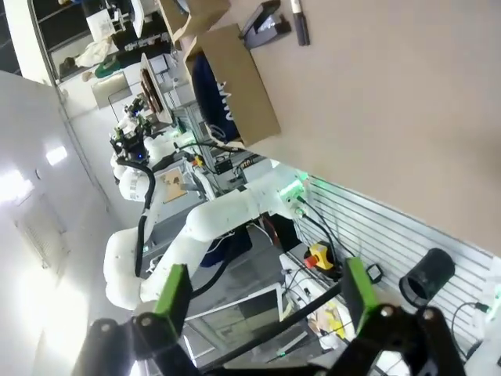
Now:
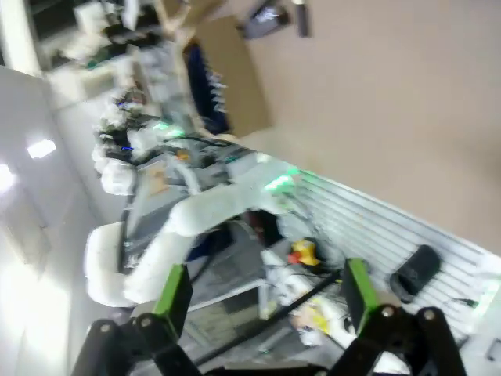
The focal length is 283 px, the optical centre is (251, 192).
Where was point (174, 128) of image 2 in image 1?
[190, 134]
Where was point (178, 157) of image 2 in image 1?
[195, 163]
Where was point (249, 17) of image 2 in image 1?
[249, 26]
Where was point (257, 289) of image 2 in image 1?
[274, 293]
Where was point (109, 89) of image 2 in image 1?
[122, 96]
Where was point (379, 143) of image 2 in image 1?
[383, 150]
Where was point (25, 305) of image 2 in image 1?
[44, 311]
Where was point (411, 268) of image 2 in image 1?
[421, 271]
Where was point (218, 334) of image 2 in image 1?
[235, 337]
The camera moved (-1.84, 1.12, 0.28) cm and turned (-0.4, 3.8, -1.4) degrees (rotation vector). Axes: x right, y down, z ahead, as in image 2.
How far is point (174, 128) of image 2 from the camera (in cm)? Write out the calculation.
Same point in image 1: (190, 134)
Lens distortion: small
Corrected for the turn = (190, 134) rotated by (0.4, -3.8, 1.4) degrees = (171, 129)
Shift in x = 171 - 174 = -3 px, too small to triangulate
Estimated depth: about 230.1 cm
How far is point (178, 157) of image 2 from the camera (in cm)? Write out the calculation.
Same point in image 1: (195, 163)
Lens distortion: small
Corrected for the turn = (195, 163) rotated by (0.4, -3.8, 1.4) degrees = (176, 159)
Shift in x = 176 - 178 = -2 px, too small to triangulate
Estimated depth: about 259.1 cm
